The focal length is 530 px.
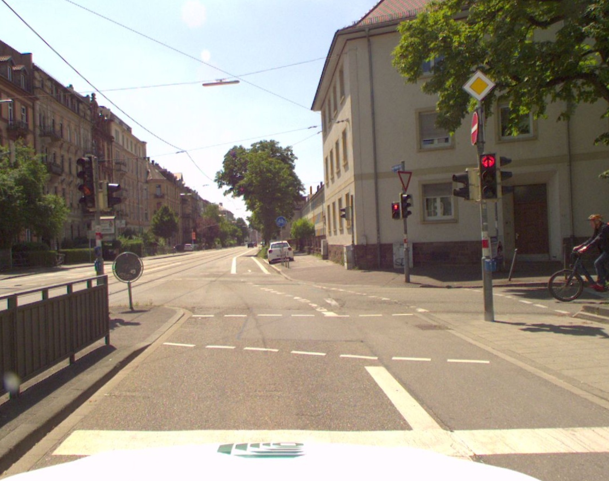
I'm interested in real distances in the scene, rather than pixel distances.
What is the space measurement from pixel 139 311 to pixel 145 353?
4.30 meters

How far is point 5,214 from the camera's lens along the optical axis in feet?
110

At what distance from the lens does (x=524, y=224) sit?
22.2 meters

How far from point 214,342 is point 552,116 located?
17785mm

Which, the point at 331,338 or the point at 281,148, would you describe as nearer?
the point at 331,338

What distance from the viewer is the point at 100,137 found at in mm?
69006

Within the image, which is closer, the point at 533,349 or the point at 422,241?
the point at 533,349

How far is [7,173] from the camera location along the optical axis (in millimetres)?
34951

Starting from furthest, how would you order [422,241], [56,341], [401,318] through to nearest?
[422,241], [401,318], [56,341]

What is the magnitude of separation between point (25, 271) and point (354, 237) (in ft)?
77.1

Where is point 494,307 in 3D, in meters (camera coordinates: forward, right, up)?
(11.72, 3.95, -1.42)

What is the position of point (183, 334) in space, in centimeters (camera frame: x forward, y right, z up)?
(898, -212, -159)

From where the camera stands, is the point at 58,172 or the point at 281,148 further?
the point at 281,148

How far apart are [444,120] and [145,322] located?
36.6 feet

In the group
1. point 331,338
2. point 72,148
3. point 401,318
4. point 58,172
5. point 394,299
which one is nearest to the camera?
point 331,338

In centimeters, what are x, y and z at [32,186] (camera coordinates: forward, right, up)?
(3704, -2008, 389)

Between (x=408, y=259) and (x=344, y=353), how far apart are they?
15724 mm

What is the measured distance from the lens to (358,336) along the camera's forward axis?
884 cm

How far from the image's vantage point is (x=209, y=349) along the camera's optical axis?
7.56 metres

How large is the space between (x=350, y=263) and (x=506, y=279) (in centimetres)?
801

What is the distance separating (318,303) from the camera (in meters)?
13.1

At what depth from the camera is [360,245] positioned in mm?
23568

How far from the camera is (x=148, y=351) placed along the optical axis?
24.3 ft
